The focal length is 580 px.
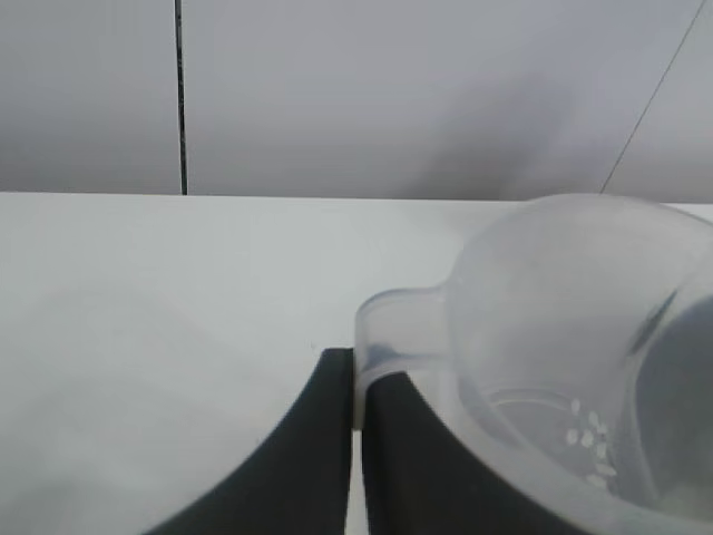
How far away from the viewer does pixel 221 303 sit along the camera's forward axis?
32.3 cm

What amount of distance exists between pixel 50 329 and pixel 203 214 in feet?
0.39

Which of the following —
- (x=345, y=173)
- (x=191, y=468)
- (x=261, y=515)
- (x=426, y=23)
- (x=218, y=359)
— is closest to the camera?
(x=261, y=515)

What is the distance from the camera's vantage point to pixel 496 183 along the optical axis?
1.810ft

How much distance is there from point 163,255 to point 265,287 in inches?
2.55

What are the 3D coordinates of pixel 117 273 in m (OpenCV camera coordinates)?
(-0.140, 0.012, 0.328)

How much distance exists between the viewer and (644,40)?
18.70 inches

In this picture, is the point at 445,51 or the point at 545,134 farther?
the point at 545,134

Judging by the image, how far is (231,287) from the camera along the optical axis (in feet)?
1.10

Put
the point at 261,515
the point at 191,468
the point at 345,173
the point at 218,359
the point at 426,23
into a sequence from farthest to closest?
the point at 345,173 → the point at 426,23 → the point at 218,359 → the point at 191,468 → the point at 261,515

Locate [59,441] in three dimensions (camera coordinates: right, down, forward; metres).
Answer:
(-0.131, 0.081, 0.249)

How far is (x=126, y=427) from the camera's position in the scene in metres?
0.26

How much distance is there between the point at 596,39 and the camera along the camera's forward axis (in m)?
0.47

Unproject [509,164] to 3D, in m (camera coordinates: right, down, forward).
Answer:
(0.137, -0.083, 0.540)

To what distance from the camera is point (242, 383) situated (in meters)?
0.29

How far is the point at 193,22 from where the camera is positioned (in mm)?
403

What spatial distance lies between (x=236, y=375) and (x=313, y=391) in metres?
0.20

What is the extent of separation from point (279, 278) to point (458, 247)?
0.13 meters

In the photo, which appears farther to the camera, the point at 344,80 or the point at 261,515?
the point at 344,80

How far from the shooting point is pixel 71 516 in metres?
0.23

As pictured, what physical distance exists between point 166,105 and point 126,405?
0.26m

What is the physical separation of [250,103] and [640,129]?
14.03 inches

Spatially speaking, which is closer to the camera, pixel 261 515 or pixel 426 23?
pixel 261 515
